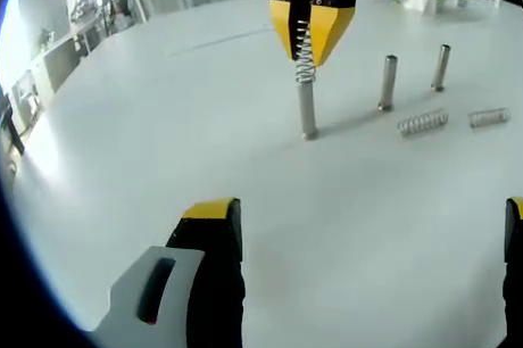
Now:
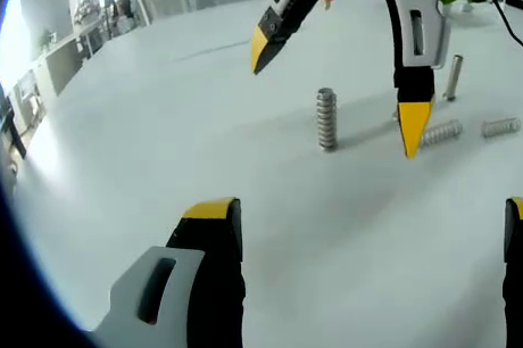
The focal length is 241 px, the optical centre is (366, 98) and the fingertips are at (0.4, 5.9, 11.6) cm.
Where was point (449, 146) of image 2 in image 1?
[435, 135]
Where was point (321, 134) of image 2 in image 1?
[303, 122]
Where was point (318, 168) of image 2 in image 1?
[308, 158]
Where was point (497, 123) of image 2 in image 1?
[485, 113]
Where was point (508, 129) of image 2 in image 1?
[497, 119]
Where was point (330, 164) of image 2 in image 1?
[318, 153]
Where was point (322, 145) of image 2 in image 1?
[307, 133]
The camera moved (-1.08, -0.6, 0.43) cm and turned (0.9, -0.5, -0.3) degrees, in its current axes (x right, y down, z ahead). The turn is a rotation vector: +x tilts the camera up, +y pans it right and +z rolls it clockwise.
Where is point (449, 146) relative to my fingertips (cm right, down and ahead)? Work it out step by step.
Match in image 1: (435, 135)
Lens distortion: too large to triangulate
Estimated depth: about 22.2 cm
Right of the camera: about 8.0 cm
Down from the camera: about 4.7 cm
Offset = (right, down, depth) - fingertips = (8.0, 4.7, 22.2) - (0.4, 5.9, 11.6) = (7.6, -1.2, 10.6) cm
Is that point where the fingertips would close? no
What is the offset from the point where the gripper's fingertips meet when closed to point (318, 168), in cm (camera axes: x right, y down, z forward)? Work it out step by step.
Match in image 1: (308, 158)
Lens distortion: too large to triangulate
Estimated depth: about 19.1 cm
Right of the camera: about -4.0 cm
Down from the camera: about 5.8 cm
Offset = (right, down, depth) - fingertips = (-4.0, 5.8, 19.1) - (0.4, 5.9, 11.6) = (-4.4, -0.1, 7.5) cm
Is that point where the fingertips would close? no
